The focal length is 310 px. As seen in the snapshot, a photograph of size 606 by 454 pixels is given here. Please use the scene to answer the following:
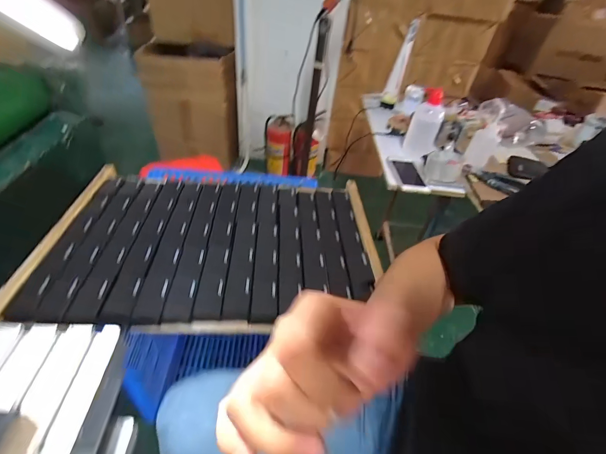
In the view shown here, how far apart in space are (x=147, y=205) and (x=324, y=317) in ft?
1.824

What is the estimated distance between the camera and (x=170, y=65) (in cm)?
145.1

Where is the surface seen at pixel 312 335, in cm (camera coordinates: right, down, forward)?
(0.5, 6.0, 17.6)

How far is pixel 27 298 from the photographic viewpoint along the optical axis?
0.455 metres

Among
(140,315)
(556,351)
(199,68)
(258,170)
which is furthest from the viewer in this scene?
(258,170)

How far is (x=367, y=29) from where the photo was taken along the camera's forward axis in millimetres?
1387

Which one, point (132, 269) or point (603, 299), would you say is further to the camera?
point (132, 269)

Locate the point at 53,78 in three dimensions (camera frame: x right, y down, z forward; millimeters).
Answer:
(-748, -446, 919)

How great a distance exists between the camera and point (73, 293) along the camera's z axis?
1.540 ft

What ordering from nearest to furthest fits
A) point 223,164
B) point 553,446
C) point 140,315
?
point 553,446, point 140,315, point 223,164

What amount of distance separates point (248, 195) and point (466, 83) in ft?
5.365

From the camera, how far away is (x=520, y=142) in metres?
0.988

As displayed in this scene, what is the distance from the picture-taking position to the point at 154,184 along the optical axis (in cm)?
70.2

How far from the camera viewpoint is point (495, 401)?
0.291 metres

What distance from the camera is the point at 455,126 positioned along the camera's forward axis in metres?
0.953

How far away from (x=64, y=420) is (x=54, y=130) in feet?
3.598

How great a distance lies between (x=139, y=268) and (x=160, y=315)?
0.329ft

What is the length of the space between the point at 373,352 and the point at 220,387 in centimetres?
33.2

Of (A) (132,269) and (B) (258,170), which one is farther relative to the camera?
(B) (258,170)

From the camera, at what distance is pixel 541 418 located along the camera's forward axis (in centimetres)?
27.4

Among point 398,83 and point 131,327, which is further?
point 398,83

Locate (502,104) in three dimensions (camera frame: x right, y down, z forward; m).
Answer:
(0.687, -0.424, 1.070)

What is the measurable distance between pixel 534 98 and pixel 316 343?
2.282m
